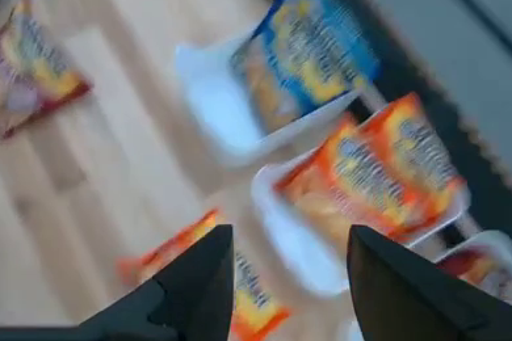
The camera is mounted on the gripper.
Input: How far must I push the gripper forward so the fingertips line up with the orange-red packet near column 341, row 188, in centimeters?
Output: 31.0
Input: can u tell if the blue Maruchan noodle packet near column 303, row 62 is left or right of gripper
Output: right
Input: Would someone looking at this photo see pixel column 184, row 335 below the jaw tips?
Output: yes
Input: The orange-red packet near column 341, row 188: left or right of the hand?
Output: right
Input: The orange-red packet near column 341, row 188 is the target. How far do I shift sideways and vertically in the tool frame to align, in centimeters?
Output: 8.0 to the right, 11.3 down
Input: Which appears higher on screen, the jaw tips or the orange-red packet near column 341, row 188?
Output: the orange-red packet near column 341, row 188
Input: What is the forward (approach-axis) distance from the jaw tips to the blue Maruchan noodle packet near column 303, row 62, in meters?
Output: 0.382
